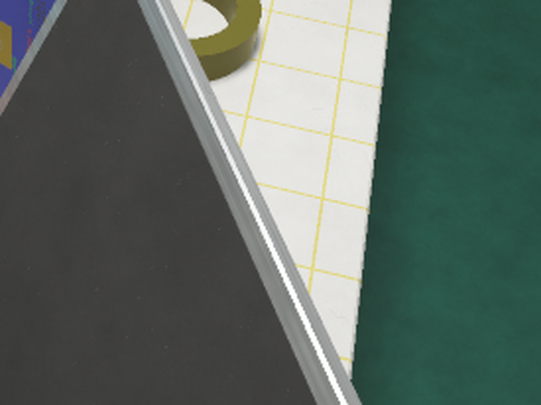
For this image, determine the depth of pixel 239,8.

68.9 centimeters

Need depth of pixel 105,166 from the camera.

40.3 centimeters

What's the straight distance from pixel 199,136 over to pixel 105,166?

6.0 centimeters

